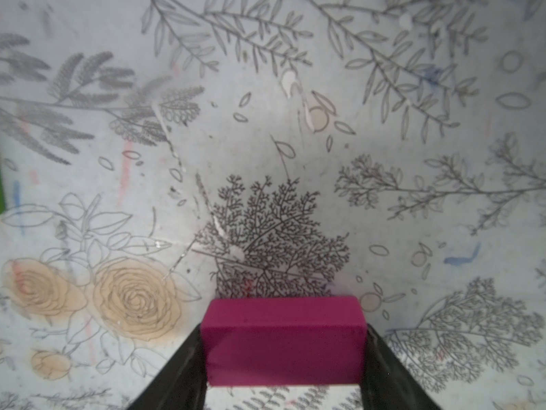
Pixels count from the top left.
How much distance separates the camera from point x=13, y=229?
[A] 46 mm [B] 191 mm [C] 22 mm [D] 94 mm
[D] 94 mm
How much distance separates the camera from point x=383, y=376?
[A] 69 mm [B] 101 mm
[A] 69 mm
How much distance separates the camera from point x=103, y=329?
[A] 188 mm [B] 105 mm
[B] 105 mm
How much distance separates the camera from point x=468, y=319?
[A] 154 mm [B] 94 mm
[B] 94 mm
